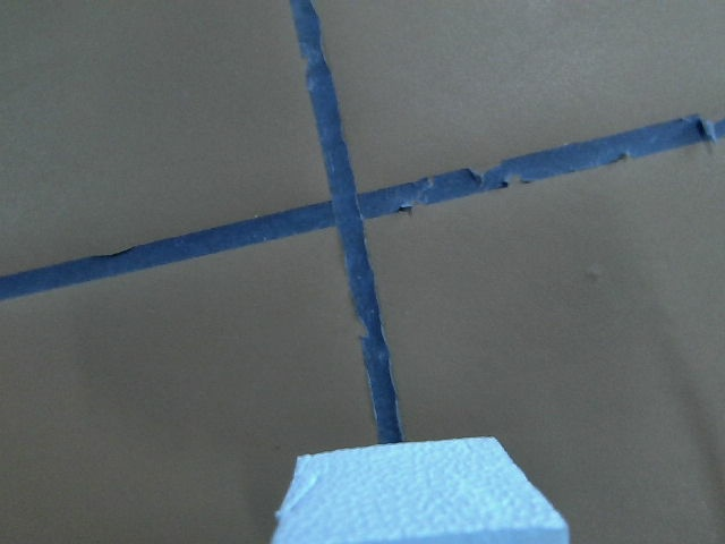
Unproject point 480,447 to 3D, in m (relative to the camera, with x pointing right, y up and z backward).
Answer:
(0.029, -0.044, -0.131)

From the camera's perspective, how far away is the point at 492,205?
0.188 meters

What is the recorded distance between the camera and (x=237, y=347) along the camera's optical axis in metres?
0.200

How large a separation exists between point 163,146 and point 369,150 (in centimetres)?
8.3

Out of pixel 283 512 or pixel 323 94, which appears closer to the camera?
pixel 283 512

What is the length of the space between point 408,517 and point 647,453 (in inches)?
4.71

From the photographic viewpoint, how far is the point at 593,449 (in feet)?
0.585

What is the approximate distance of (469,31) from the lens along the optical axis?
193 mm

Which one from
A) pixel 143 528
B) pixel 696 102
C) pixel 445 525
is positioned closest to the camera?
pixel 445 525

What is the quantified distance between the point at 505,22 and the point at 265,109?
9.5 centimetres

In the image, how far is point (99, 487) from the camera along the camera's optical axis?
0.673 feet

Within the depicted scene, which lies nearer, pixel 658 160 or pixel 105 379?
pixel 658 160

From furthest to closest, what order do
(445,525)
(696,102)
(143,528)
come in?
(143,528)
(696,102)
(445,525)

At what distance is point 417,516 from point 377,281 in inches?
4.14

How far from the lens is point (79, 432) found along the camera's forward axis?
20.8 centimetres

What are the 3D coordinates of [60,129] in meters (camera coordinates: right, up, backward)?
(-0.126, 0.058, -0.217)

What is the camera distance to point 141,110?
0.212m

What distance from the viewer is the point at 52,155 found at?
21.7 cm

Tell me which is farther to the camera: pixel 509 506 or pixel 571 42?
pixel 571 42

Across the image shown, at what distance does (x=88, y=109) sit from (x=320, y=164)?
10.1 cm

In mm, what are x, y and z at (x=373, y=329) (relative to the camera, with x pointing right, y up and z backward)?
(3, -22, -192)

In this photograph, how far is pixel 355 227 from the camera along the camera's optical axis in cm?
19.5
